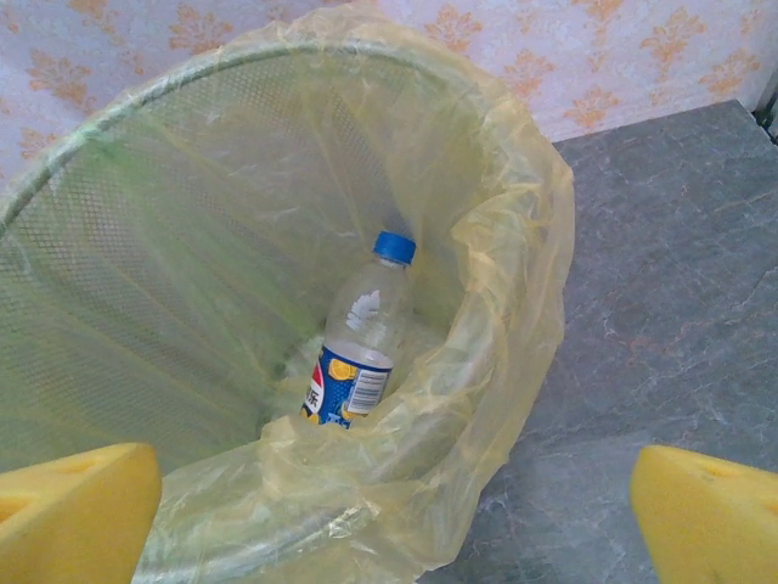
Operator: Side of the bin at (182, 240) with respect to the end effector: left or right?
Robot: Left
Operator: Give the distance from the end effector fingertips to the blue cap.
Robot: 26.3 cm
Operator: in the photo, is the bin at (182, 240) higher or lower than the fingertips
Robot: Higher
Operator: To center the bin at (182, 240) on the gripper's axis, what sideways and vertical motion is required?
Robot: Left: 14.5 cm, down: 4.0 cm
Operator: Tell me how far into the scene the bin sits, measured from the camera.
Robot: 32.5 cm
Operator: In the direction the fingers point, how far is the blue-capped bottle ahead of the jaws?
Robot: 23.4 cm
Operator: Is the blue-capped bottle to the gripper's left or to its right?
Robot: Left
